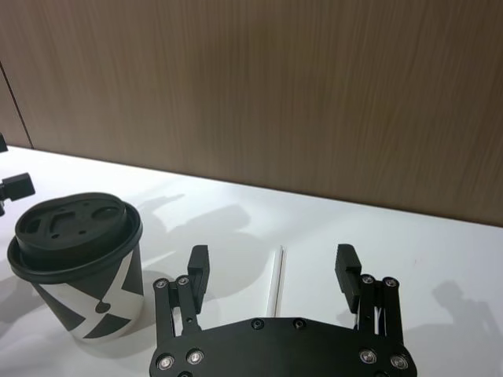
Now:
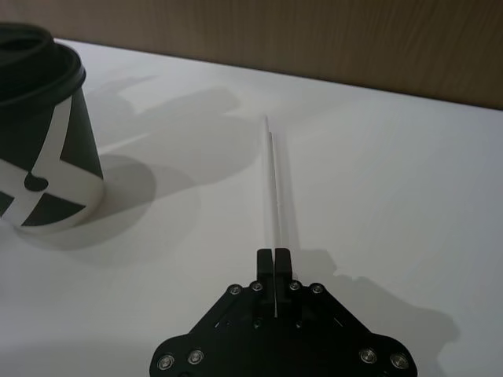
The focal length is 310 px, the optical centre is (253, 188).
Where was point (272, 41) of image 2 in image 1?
[275, 167]
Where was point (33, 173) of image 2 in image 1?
[103, 300]
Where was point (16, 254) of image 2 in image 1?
[76, 362]
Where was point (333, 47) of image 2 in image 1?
[324, 173]
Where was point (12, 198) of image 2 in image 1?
[84, 318]
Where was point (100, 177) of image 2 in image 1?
[142, 295]
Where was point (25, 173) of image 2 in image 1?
[98, 301]
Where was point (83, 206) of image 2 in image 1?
[129, 320]
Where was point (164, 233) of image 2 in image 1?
hidden
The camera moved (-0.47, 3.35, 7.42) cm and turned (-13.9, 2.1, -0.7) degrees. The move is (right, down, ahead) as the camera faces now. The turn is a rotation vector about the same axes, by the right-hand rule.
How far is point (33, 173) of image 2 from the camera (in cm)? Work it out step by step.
In image 1: (103, 300)
Lens distortion: small
With the camera's turn undone = (103, 300) rotated by (13.9, -2.1, 0.7) degrees = (96, 220)
Parallax in x = 96 - 33 = 63 px
Pixels from centre = 96 - 253 = -157 px
Depth = (focal length × move right - pixels from centre × move ahead) / parallax = (310 × (-0.47) - (-157) × 7.42) / 63 = (-145.7 - (-1164.94)) / 63 = 1019.24 / 63 = 16.2 cm
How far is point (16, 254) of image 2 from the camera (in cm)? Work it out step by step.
In image 1: (76, 362)
Lens distortion: small
With the camera's turn undone = (76, 362) rotated by (13.9, -2.1, 0.7) degrees = (77, 274)
Parallax in x = 77 - 16 = 61 px
Pixels from centre = 77 - 253 = -176 px
Depth = (focal length × move right - pixels from centre × move ahead) / parallax = (310 × (-0.47) - (-176) × 7.42) / 61 = (-145.7 - (-1305.92)) / 61 = 1160.22 / 61 = 19.0 cm
